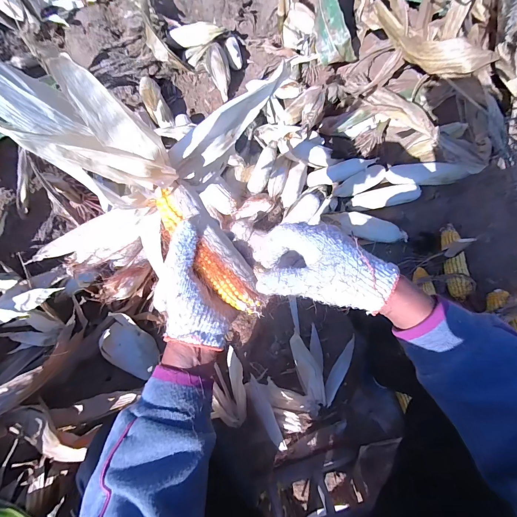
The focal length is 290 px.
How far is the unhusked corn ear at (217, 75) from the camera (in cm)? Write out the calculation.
Endpoints: (208, 46), (228, 99)
Real size ≈ 19.6 cm
Size in the image = √((228 − 208)² + (99 − 46)²) = 57 px
Distance from the camera = focal length × real size / size in the image = 290 × 19.6 / 57 = 99.7 cm
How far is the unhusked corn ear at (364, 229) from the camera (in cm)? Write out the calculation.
Endpoints: (322, 215), (407, 239)
Real size ≈ 24.0 cm
Size in the image = √((407 − 322)² + (239 − 215)²) = 88 px
Distance from the camera = focal length × real size / size in the image = 290 × 24.0 / 88 = 79.1 cm
